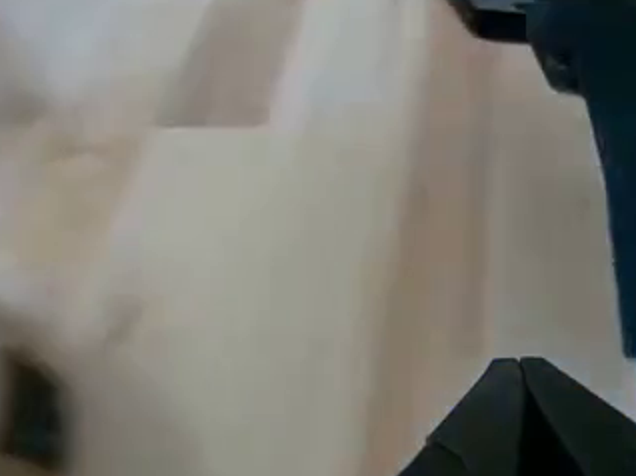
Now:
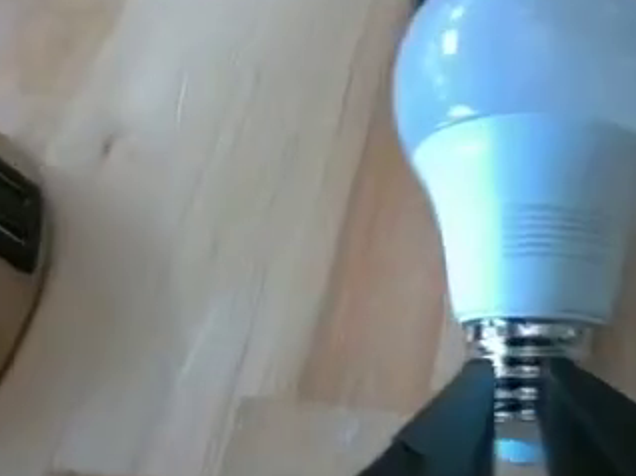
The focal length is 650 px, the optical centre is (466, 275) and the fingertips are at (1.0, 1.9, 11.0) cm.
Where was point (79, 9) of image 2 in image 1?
[79, 180]
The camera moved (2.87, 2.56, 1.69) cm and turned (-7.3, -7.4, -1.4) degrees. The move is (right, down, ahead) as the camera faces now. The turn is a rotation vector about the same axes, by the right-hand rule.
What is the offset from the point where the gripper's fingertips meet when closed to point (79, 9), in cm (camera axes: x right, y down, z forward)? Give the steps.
Same point in image 1: (79, 180)
Lens distortion: small
With the camera's turn undone = (79, 180) rotated by (7.3, 7.4, 1.4) degrees = (180, 94)
Parallax in x = 180 − 79 = 101 px
Pixels from centre = 180 − 466 = -286 px
Depth = (focal length × move right − pixels from centre × move ahead) ÷ parallax = (650 × 2.87 − (-286) × 1.69) ÷ 101 = (1865.5 − (-483.34)) ÷ 101 = 2348.84 ÷ 101 = 23.3 cm
Right of the camera ≈ -14.1 cm
Down from the camera ≈ -9.7 cm
Offset = (right, down, depth) − fingertips = (-14.1, -9.7, 23.3) − (1.0, 1.9, 11.0) = (-15.1, -11.6, 12.3) cm
Between the fingers? no
